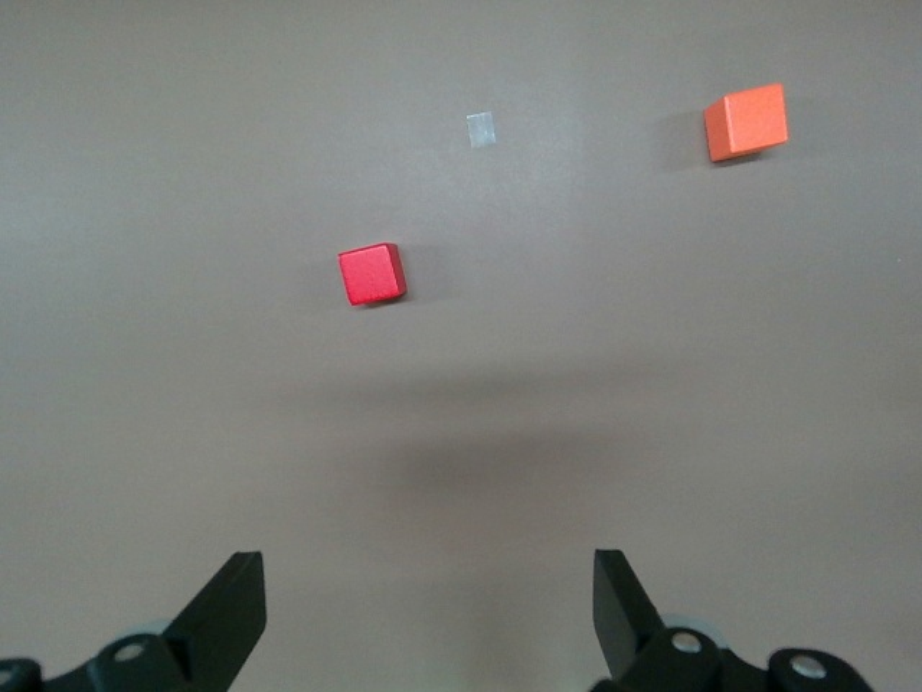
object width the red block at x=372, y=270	5.4 centimeters
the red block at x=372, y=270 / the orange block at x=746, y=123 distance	35.3 centimeters
